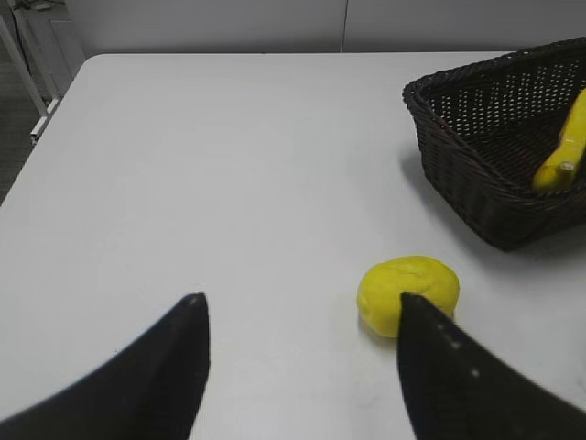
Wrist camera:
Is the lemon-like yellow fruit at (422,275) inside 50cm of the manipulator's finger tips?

Yes.

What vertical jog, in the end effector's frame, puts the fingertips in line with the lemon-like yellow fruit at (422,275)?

Down 10.2cm.

